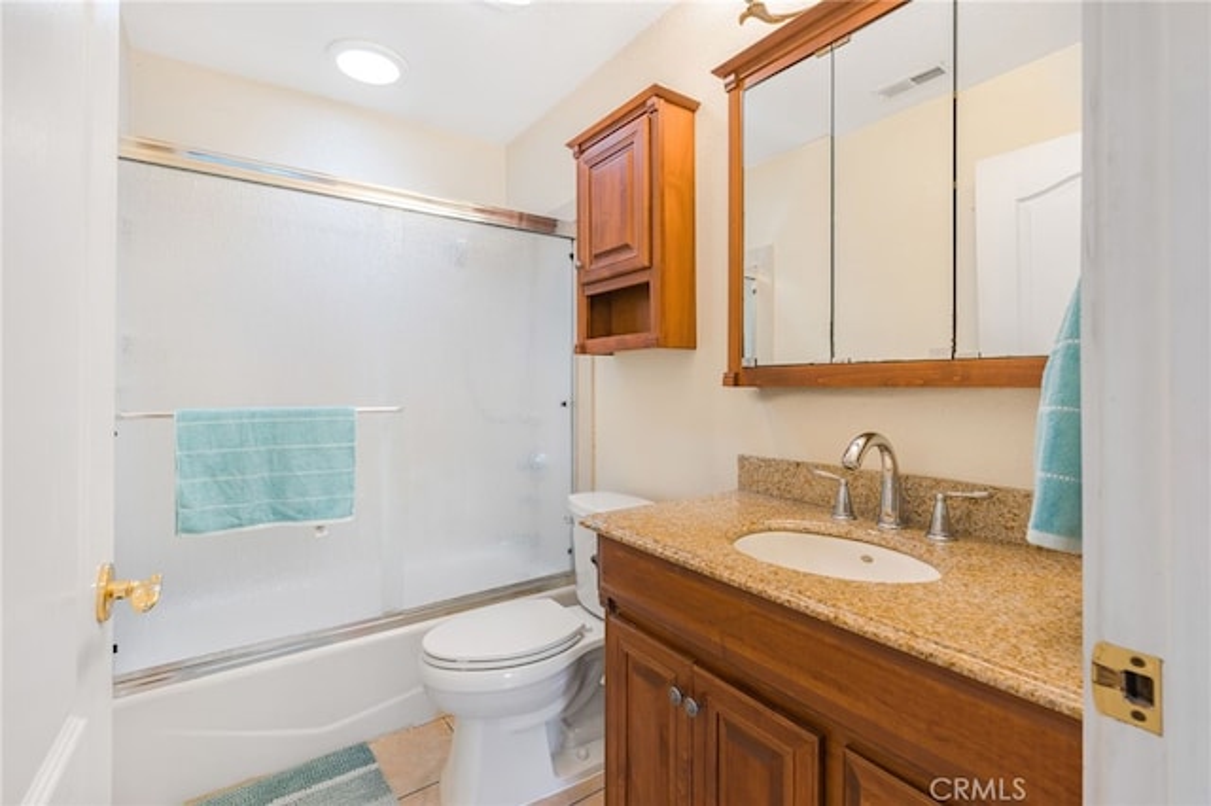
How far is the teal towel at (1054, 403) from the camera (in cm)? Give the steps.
Edge pixels: (1076, 283), (1076, 553)
Real size ≈ 31.0 cm
Size in pixels = 553 − 283 = 270 px
Focal length ≈ 550 px
Depth = focal length × real size ÷ size in pixels = 550 × 31.0 ÷ 270 = 63.1 cm
